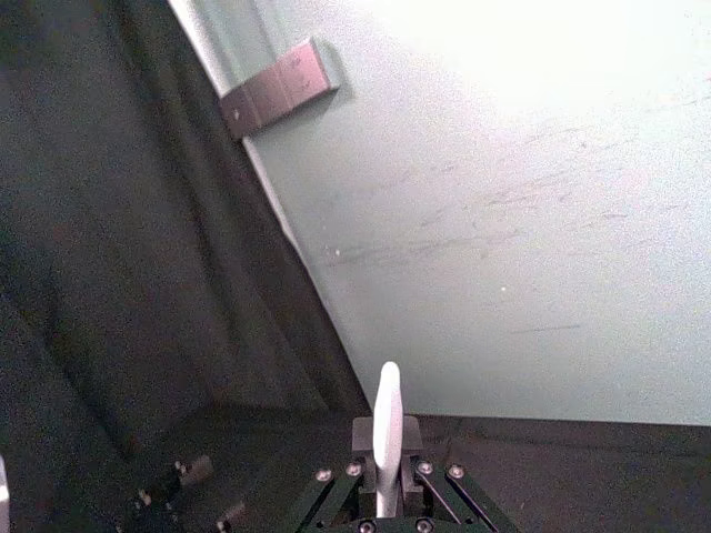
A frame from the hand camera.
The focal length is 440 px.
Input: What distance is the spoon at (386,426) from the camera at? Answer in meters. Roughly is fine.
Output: 0.14
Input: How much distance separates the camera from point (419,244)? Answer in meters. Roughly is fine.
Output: 0.85
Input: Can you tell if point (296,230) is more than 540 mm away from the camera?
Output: Yep
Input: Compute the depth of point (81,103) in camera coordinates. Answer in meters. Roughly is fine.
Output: 0.78
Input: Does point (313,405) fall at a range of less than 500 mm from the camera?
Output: Nope
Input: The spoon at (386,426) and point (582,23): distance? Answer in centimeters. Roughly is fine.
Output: 66
